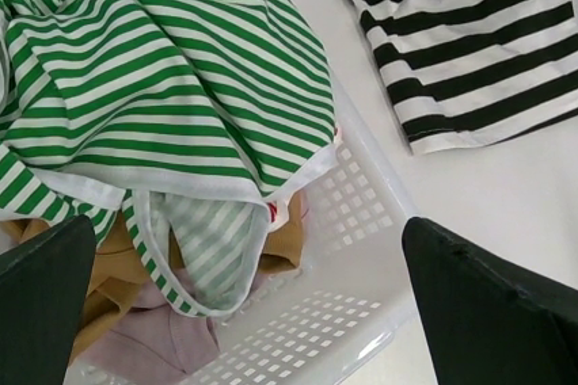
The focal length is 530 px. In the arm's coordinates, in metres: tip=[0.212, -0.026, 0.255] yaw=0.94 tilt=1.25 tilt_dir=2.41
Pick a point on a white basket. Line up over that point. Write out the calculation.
White basket: pixel (310, 327)
Spot straight below the gripper: (172, 291)
Offset right in the image ~ 0.095 m
Offset up in the image ~ -0.013 m
Image right, in the arm's axes = (cos(yaw), sin(yaw)) = (cos(0.94), sin(0.94)) = (0.590, 0.808)
Image up, in the arm's axes = (-sin(yaw), cos(yaw)) = (-0.808, 0.590)
Move = offset right * image right + offset up * image up = 0.095 * (0.590, 0.808) + (-0.013) * (-0.808, 0.590) = (0.067, 0.069) m
Target = tip + move = (0.212, -0.026) + (0.067, 0.069) = (0.279, 0.043) m
Length of the move = sqrt(0.067**2 + 0.069**2) = 0.096 m
Lined up already (within 0.02 m)? 0.096 >= 0.02, so no
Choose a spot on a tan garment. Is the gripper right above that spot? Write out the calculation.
Tan garment: pixel (117, 278)
Spot straight below the gripper: (172, 291)
Offset right in the image ~ -0.027 m
Offset up in the image ~ 0.011 m
Image right, in the arm's axes = (cos(yaw), sin(yaw)) = (cos(0.94), sin(0.94)) = (0.590, 0.808)
Image up, in the arm's axes = (-sin(yaw), cos(yaw)) = (-0.808, 0.590)
Move = offset right * image right + offset up * image up = -0.027 * (0.590, 0.808) + 0.011 * (-0.808, 0.590) = (-0.025, -0.015) m
Target = tip + move = (0.212, -0.026) + (-0.025, -0.015) = (0.187, -0.041) m
Length of the move = sqrt((-0.025)**2 + (-0.015)**2) = 0.029 m
Lined up (within 0.02 m)? 0.029 >= 0.02, so no
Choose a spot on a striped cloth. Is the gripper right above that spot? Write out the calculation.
Striped cloth: pixel (136, 72)
Spot straight below the gripper: (172, 291)
Offset right in the image ~ -0.033 m
Offset up in the image ~ 0.092 m
Image right, in the arm's axes = (cos(yaw), sin(yaw)) = (cos(0.94), sin(0.94)) = (0.590, 0.808)
Image up, in the arm's axes = (-sin(yaw), cos(yaw)) = (-0.808, 0.590)
Move = offset right * image right + offset up * image up = -0.033 * (0.590, 0.808) + 0.092 * (-0.808, 0.590) = (-0.094, 0.028) m
Target = tip + move = (0.212, -0.026) + (-0.094, 0.028) = (0.118, 0.002) m
Length of the move = sqrt((-0.094)**2 + 0.028**2) = 0.098 m
Lined up (within 0.02 m)? 0.098 >= 0.02, so no
